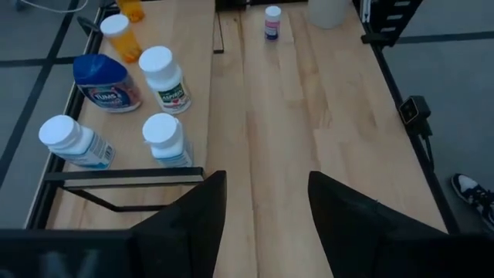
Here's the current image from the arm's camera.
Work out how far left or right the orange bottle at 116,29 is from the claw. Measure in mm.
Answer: left by 217 millimetres
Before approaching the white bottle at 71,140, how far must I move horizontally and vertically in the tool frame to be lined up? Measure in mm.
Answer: left by 216 millimetres / down by 41 millimetres
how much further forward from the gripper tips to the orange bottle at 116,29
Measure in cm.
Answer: roughly 32.4 centimetres
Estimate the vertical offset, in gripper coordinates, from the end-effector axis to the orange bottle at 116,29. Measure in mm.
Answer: up by 87 millimetres
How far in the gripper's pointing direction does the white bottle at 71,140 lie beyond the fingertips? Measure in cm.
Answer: roughly 17.3 centimetres
